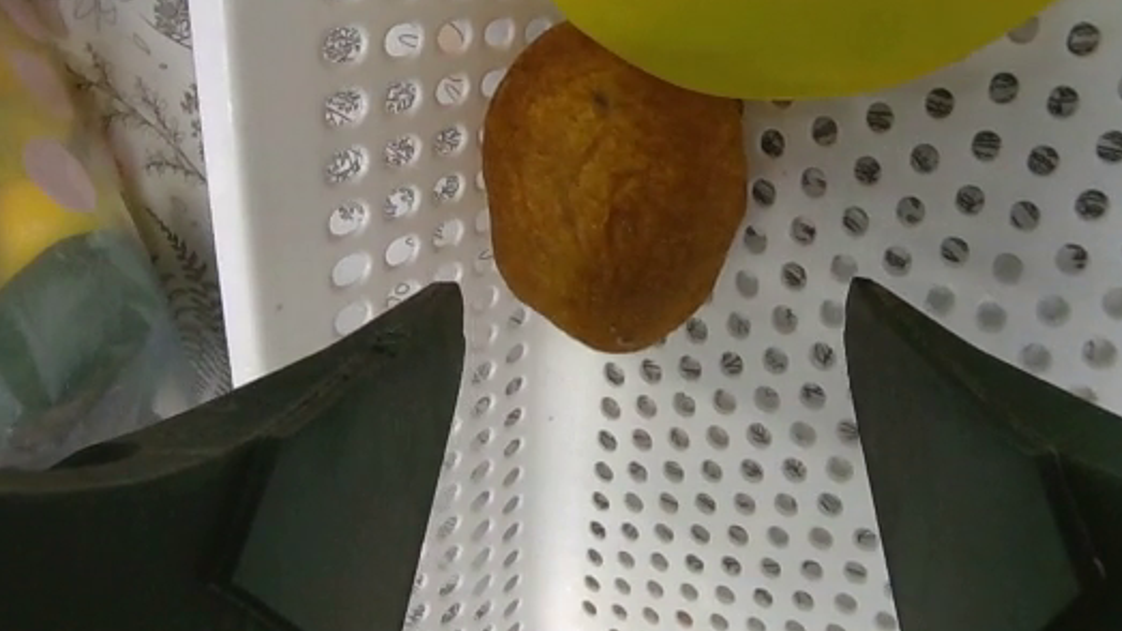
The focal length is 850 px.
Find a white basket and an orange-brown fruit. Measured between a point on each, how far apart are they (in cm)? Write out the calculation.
White basket: pixel (1112, 194), depth ≈ 15.6 cm
Orange-brown fruit: pixel (614, 170), depth ≈ 15.4 cm
Gap in the image plane ≈ 9.3 cm
Depth gap = 15.6 - 15.4 = 0.2 cm
Total distance = √(gap in the image plane² + depth gap²) = √(9.3² + 0.2²) = 9.3 cm
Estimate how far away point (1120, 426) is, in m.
0.084
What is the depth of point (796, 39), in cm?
13.2
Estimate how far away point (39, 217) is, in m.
0.246
